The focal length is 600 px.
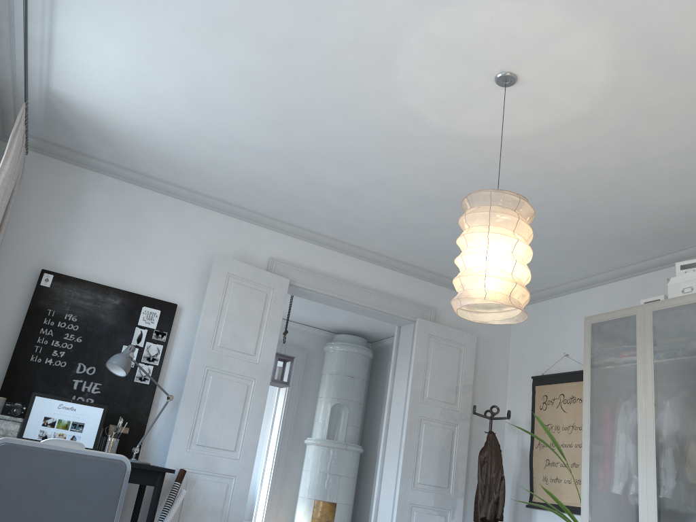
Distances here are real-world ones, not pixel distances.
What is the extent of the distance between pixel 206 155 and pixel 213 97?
0.74 meters

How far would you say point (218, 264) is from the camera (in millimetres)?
4632

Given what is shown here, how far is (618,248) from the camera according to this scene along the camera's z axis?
4.60 metres

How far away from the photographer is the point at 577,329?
207 inches

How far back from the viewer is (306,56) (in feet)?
10.0

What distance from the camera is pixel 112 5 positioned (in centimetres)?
293

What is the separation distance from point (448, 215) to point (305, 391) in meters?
4.37

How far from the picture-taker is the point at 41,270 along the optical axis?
421cm

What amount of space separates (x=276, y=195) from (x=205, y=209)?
656 mm

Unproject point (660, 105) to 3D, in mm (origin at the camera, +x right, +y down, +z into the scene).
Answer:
(1562, -832, 3015)

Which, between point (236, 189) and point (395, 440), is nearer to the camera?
point (236, 189)

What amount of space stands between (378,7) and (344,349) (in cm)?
570

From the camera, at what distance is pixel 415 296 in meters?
5.62

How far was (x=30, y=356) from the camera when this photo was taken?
13.1ft

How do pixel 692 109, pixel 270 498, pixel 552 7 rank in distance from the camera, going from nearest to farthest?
pixel 552 7, pixel 692 109, pixel 270 498

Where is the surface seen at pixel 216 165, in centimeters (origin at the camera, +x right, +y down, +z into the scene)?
(-94, -76, 431)

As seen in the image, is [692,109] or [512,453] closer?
[692,109]

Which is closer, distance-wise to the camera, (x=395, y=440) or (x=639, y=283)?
(x=639, y=283)

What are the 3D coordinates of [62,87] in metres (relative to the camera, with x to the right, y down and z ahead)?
(-1.73, -1.12, 3.66)

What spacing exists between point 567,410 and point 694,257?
5.18 feet

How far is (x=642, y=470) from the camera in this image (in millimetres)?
3516

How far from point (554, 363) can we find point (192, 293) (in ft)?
10.4

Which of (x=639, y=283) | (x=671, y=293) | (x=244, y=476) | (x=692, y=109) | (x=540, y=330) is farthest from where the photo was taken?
(x=540, y=330)
